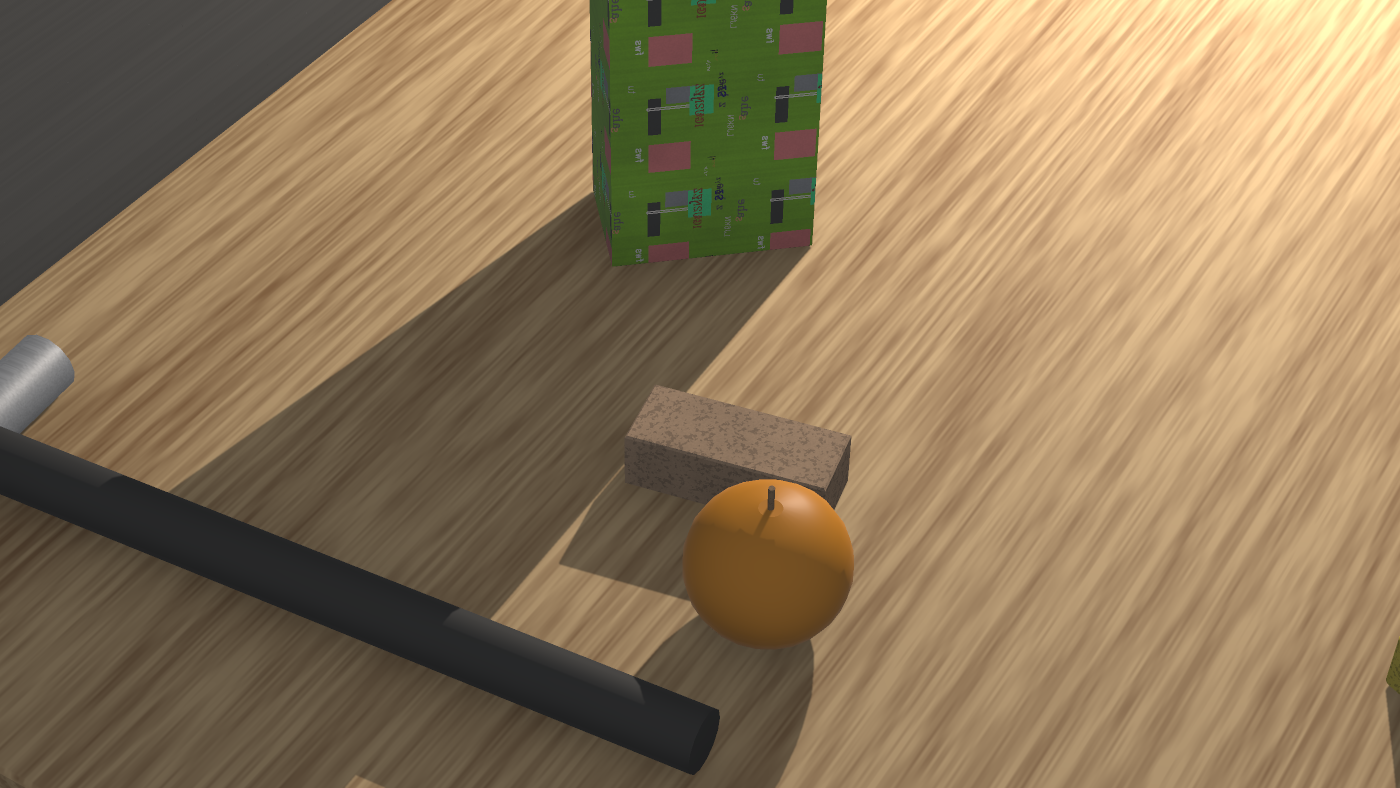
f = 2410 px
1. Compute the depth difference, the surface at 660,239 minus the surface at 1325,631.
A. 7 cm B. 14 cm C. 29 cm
B.
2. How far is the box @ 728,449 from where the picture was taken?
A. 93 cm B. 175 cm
A.
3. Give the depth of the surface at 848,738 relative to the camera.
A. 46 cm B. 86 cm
B.
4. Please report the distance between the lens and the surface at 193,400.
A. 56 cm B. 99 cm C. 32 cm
B.
